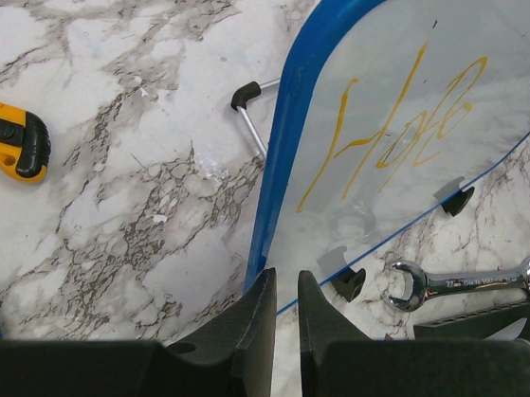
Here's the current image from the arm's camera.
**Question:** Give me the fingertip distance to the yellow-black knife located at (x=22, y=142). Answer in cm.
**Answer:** 16.7 centimetres.

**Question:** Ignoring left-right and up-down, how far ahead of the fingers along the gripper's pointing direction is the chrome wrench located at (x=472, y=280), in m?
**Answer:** 0.102 metres.

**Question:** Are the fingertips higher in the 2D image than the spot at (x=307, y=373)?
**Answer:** Yes.

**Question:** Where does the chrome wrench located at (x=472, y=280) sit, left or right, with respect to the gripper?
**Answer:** Right.

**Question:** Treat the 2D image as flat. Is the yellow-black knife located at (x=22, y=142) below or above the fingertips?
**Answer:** Above.

